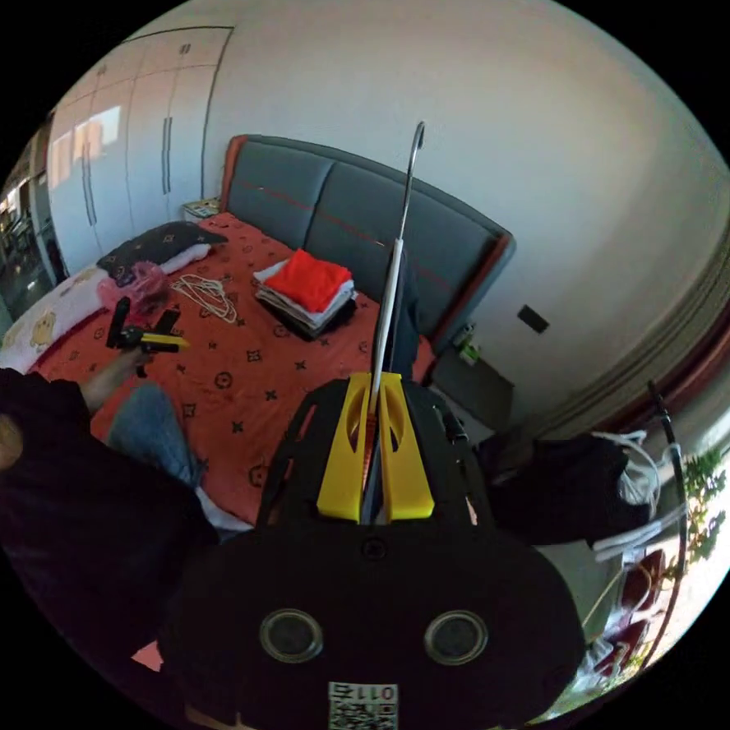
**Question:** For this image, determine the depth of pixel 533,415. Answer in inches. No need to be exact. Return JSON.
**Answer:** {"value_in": 52}

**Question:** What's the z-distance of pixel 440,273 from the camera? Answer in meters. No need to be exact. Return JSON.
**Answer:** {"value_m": 1.00}

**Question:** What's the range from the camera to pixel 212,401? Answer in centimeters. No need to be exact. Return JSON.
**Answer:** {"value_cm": 68}

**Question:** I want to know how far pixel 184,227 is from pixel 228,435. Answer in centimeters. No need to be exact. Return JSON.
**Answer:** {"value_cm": 124}

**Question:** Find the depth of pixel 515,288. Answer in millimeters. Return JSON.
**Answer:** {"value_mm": 1005}

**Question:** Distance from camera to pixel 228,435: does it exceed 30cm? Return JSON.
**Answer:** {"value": true}

